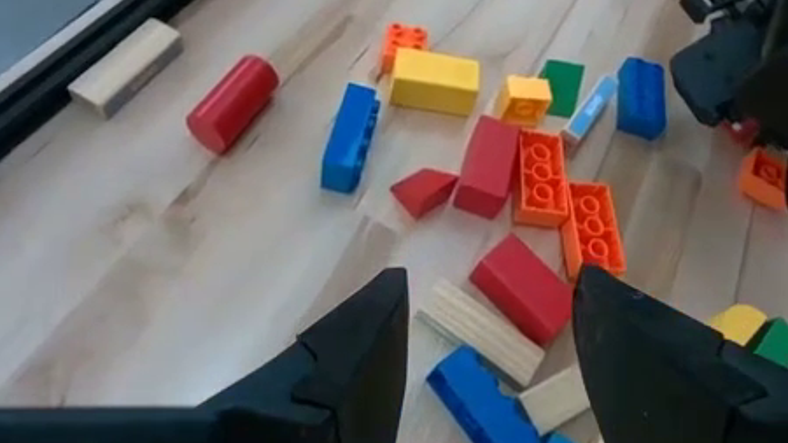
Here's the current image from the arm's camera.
Operator: Does pointing the jaws straight at the wooden block at (140, 55) require an upward or a downward shift in the gripper camera image?
Robot: up
Operator: Is the red block at (513, 279) positioned less than 450 mm from the arm's fingertips? True or false?
Robot: True
Operator: Does the blue brick at (503, 435) lie closer than 500 mm to the tips of the claw? True or false?
Robot: True
Operator: What is the projected distance from the fingertips to the wooden block at (140, 55) along the approach direction (mm)? Leave out the unit.
Robot: 280
